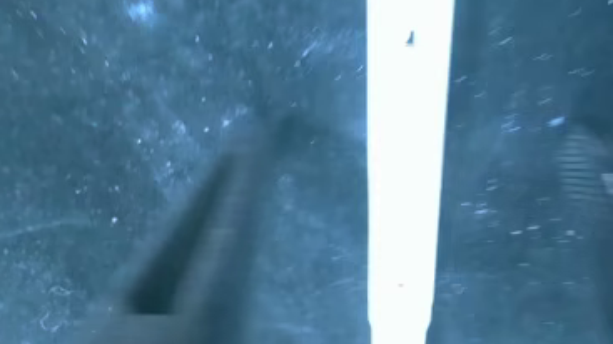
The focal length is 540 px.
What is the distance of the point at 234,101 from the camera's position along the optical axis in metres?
0.124

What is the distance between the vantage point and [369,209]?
0.134 metres

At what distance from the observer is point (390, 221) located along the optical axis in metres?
0.133

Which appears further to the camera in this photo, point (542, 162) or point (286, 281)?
point (286, 281)

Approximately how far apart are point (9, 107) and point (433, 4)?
0.326ft

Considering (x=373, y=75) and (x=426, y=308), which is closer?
(x=373, y=75)

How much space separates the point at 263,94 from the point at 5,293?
0.336 feet

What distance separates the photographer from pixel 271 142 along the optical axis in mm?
126

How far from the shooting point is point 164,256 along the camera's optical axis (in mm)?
99

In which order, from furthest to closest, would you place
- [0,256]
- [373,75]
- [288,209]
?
1. [0,256]
2. [288,209]
3. [373,75]

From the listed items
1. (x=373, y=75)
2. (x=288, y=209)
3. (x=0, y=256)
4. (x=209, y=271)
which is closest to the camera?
(x=209, y=271)

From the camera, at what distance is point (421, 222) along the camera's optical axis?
132 mm

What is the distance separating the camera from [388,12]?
108mm

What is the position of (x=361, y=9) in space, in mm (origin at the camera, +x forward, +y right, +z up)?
(109, 11, 33)

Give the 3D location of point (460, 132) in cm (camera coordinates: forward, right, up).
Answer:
(11.9, 3.5, 0.9)

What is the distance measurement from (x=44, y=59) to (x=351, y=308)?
97mm

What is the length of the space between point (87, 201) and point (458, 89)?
9.6cm

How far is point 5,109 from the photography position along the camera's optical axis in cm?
13.5

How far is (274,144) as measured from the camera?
5.02 inches

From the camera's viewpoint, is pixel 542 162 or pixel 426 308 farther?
pixel 426 308

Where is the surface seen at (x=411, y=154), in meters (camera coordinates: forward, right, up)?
(0.123, 0.024, 0.004)

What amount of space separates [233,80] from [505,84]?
0.059 meters

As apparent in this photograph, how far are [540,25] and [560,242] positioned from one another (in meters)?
0.056
